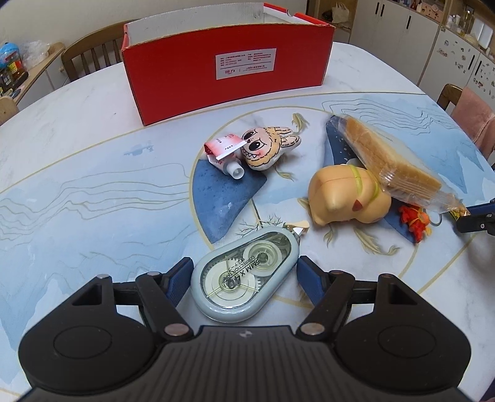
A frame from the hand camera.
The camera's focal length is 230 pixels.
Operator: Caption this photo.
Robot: A black gripper reaches toward a correction tape dispenser on a patterned table.
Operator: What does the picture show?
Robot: A robot gripper is at a blue and white marble-patterned table holding a red box, a correction tape, small toys and a packaged snack.
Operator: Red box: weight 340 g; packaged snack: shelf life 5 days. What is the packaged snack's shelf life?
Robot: The packaged snack's shelf life is 5 days.
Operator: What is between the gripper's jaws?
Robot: The correction tape dispenser
Operator: How broad is the grey correction tape dispenser seen at 246,274? [cm] Roughly is fine.
Robot: 5 cm.
